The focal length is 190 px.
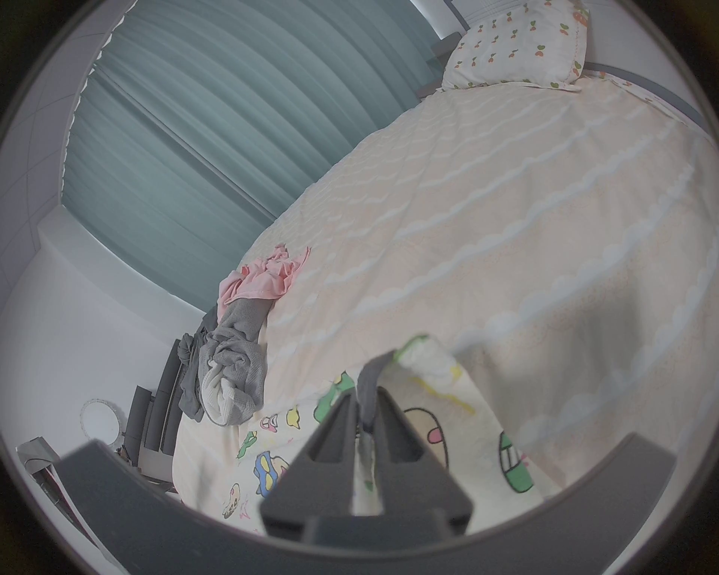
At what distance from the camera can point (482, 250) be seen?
0.161 meters

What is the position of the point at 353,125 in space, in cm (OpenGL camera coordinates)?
(-3.7, 102.4, -100.3)

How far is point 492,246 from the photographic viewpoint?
155 mm

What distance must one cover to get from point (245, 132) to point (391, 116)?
0.936 meters

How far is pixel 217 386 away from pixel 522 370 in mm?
410

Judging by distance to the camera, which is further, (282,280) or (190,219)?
(190,219)

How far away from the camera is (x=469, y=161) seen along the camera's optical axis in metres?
0.238

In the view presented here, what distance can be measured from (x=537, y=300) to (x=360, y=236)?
0.838ft

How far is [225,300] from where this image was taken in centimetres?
42.2

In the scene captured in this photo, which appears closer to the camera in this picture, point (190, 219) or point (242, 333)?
point (242, 333)

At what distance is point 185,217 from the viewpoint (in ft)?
3.980

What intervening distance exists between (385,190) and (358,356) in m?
0.305

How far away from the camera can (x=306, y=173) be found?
46.93 inches

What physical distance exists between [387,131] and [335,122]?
558mm

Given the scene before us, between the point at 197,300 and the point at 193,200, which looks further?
the point at 197,300

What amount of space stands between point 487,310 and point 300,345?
0.751 feet

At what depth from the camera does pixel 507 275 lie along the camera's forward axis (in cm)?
13.4

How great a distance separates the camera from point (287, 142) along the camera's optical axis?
3.353 feet

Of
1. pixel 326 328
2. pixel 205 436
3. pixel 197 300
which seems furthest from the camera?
pixel 197 300

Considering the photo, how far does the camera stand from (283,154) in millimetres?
1075

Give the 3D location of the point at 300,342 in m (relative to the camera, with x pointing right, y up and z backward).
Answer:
(-0.082, -0.077, -0.261)

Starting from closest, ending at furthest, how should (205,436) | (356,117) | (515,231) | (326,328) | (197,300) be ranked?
(515,231) < (326,328) < (205,436) < (356,117) < (197,300)

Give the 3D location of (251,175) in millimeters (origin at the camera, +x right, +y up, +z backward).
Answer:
(-751, 785, -1123)
